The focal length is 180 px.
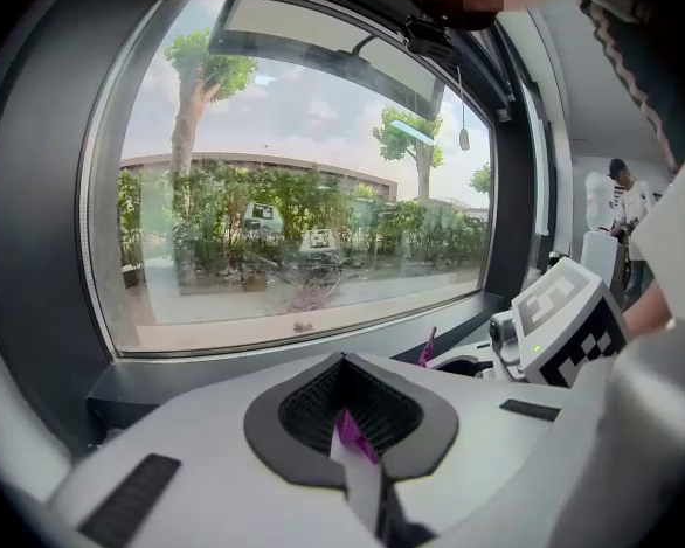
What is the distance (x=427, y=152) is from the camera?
29.0 cm

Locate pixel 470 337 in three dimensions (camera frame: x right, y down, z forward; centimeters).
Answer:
(28.7, 14.4, 33.6)

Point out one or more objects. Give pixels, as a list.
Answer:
- purple scrap [353, 432]

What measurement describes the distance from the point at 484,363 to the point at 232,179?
0.322m

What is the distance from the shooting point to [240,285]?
0.678 feet

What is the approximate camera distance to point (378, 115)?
22.7 cm

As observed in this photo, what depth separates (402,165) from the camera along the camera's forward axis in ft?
0.891

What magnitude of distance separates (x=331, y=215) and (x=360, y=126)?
151 mm

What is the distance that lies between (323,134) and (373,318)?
30.4 cm

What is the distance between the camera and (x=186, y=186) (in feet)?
0.493

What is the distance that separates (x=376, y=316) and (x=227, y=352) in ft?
0.809

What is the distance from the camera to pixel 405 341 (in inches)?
9.88

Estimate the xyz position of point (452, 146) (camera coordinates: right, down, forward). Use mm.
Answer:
(264, -302, 323)

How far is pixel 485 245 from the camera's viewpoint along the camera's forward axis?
0.478 m

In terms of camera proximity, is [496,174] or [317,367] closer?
[317,367]

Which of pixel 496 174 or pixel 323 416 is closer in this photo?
pixel 323 416

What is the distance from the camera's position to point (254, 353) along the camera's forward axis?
0.202m

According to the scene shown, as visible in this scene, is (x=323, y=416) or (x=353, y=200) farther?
(x=353, y=200)
